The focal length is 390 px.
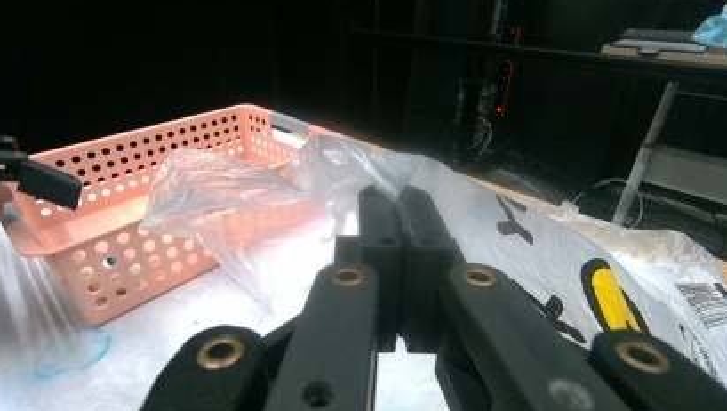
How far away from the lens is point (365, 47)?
142.7 centimetres

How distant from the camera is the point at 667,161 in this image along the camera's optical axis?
53.42 inches

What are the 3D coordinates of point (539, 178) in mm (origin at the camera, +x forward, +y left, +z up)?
(1834, -834, 127)

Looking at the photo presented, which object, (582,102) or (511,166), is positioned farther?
(511,166)

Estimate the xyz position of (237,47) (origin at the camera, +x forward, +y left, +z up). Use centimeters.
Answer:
(126.8, 41.7, 52.3)

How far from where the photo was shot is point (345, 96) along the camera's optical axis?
1.476m

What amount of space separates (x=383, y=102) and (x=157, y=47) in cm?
79.0

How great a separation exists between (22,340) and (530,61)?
1.093 metres

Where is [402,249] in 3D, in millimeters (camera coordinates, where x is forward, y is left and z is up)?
(82, -8, -9)

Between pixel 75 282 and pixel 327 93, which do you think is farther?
pixel 327 93

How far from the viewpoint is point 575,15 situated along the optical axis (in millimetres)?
1626

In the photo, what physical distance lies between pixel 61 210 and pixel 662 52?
4.079 feet

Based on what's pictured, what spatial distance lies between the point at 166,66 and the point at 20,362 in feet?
3.385

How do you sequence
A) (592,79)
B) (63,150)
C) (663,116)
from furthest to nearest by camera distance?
(592,79)
(663,116)
(63,150)

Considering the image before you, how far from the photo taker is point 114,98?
103.0cm

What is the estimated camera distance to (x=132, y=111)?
107.5 cm

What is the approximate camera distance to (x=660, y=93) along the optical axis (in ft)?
4.432

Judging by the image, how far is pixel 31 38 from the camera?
33.96 inches

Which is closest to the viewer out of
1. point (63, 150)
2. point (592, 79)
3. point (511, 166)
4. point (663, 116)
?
point (63, 150)

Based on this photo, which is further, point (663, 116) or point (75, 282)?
point (663, 116)

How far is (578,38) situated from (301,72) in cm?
118.7

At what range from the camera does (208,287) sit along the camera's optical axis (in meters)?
0.339

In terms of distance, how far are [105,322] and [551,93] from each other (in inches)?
73.05
